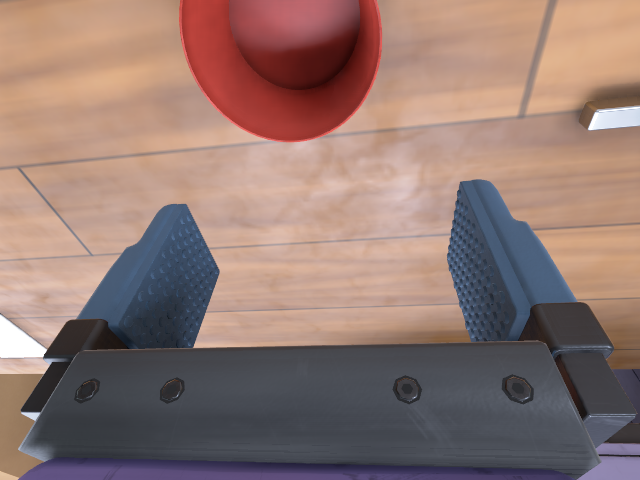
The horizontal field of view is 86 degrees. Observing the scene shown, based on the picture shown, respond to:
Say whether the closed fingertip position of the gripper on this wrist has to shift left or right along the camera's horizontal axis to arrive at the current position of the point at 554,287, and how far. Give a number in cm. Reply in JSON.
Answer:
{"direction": "right", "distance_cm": 5.2}

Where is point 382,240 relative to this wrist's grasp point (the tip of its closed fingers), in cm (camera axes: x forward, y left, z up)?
(17.0, -5.4, -0.3)

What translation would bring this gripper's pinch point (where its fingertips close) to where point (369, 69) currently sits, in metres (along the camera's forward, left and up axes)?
(0.033, -0.023, 0.079)

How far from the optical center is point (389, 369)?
0.06 meters

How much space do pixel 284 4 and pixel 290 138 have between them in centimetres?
7.2

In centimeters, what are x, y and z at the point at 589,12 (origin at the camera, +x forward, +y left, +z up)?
(18.0, -14.2, 12.0)

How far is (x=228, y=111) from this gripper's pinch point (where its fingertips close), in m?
0.09

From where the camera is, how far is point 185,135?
24.2cm

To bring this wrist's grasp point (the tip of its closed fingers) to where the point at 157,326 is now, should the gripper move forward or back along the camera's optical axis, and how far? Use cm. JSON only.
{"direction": "back", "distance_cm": 2.8}

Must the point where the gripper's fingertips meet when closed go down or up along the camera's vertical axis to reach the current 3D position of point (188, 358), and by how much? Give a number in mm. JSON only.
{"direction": "down", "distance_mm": 27}

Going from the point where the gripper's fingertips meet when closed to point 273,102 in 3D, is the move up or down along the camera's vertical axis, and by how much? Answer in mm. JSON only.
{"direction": "up", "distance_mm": 78}

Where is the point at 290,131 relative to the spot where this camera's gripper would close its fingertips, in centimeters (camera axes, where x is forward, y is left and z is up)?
(5.5, 1.7, 5.6)

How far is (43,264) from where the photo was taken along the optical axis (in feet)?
1.15

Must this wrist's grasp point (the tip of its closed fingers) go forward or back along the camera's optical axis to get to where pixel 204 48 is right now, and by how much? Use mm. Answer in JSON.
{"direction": "forward", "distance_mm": 37}

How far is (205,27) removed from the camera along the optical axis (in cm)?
16.7

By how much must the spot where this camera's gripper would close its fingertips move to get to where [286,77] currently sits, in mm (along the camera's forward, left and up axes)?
(78, 22, 96)

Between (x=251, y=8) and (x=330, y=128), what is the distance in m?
0.08

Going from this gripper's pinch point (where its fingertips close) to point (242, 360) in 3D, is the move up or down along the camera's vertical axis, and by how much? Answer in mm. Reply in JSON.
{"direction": "down", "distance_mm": 27}

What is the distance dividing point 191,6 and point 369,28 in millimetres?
81

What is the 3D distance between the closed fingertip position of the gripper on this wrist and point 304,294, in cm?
23.8
